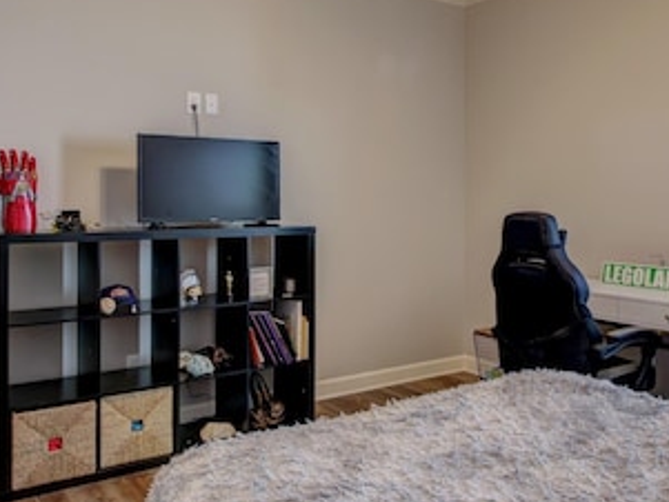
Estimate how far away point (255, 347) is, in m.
3.41
